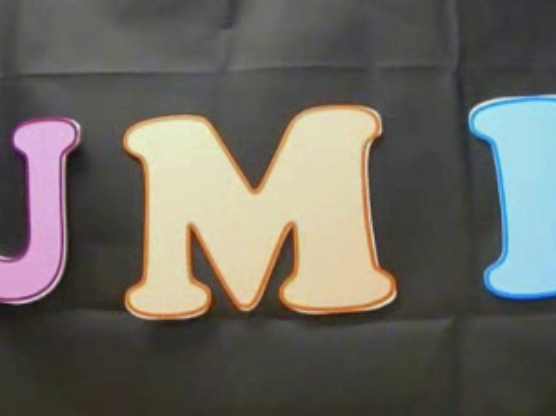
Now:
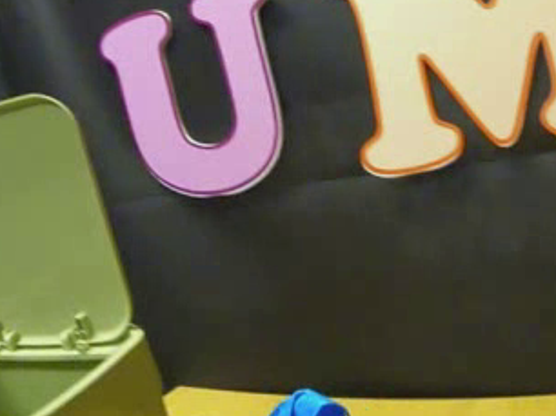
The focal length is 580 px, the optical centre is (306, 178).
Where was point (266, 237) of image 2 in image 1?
[37, 345]
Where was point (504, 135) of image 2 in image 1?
[245, 301]
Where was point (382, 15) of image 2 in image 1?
[166, 182]
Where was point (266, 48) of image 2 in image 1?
[66, 187]
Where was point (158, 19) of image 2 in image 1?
out of view
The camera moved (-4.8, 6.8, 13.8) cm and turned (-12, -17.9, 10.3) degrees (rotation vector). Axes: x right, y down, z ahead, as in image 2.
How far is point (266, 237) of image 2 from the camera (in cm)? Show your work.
In image 1: (37, 345)
Lens distortion: too large to triangulate
Depth ≈ 75.8 cm
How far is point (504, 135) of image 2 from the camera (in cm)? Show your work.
In image 1: (245, 301)
Lens distortion: too large to triangulate
Depth ≈ 62.1 cm
